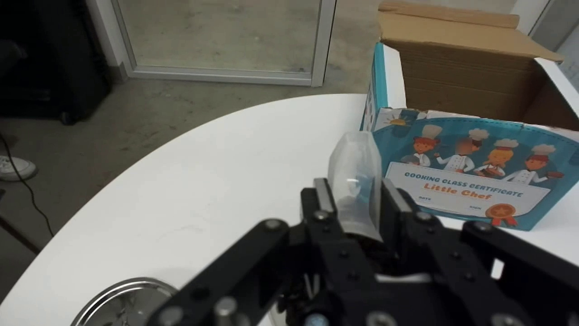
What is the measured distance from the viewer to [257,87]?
6.009 feet

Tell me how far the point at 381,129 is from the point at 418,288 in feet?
0.943

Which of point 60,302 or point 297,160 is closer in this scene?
point 60,302

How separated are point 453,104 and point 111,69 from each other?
176.9cm

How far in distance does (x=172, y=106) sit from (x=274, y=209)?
1.407 meters

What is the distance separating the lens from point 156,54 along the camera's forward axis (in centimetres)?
193.2

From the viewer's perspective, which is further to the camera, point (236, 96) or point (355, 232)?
point (236, 96)

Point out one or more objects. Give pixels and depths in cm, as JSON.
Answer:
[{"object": "narrow handle", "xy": [354, 155], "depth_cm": 17.5}]

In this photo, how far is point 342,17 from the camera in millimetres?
2012

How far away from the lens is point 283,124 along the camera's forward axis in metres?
0.556

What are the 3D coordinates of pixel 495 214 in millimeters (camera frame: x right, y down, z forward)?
(268, 67, 428)

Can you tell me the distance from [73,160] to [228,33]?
1.002m

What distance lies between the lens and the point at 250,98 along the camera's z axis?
1768 mm

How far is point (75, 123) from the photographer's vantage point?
1.561 meters

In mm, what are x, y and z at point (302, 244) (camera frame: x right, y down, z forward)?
(5, 30, 120)

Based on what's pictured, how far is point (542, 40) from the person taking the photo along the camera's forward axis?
4.199 feet

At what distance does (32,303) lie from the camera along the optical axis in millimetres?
350

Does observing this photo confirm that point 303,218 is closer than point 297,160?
Yes
